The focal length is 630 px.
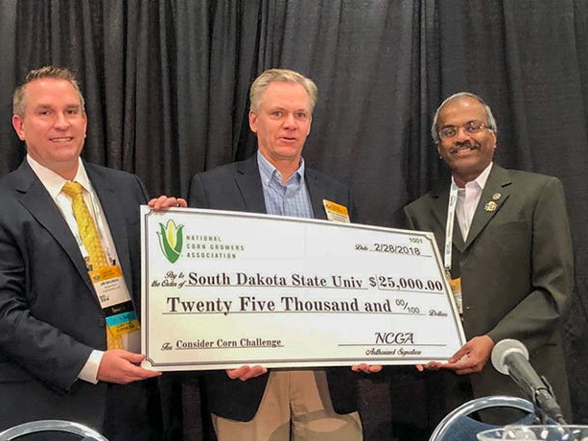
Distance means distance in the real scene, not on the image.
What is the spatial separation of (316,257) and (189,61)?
1.26 meters

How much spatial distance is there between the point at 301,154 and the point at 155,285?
125 centimetres

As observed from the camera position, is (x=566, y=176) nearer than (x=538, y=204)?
No

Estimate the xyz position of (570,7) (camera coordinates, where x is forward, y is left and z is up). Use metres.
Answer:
(3.29, -1.44, 1.11)

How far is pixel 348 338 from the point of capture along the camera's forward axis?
2.37m

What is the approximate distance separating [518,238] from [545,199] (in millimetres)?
200

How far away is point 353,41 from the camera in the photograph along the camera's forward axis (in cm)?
326

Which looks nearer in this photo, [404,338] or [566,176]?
[404,338]

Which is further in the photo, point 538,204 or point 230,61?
point 230,61

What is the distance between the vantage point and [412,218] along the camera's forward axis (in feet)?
9.70

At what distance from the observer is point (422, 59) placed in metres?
3.27

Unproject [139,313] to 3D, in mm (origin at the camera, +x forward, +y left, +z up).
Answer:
(2450, 596, -358)

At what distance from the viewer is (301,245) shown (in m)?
2.43

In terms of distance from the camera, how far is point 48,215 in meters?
2.28

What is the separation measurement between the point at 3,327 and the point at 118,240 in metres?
0.50

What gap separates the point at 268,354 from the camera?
2.24m

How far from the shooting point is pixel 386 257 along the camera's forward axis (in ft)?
8.38

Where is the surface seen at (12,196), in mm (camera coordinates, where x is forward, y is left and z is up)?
(2309, 1021, 89)

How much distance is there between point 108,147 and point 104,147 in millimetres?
41

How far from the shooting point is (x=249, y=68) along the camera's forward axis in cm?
316

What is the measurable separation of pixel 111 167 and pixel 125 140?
0.14 m
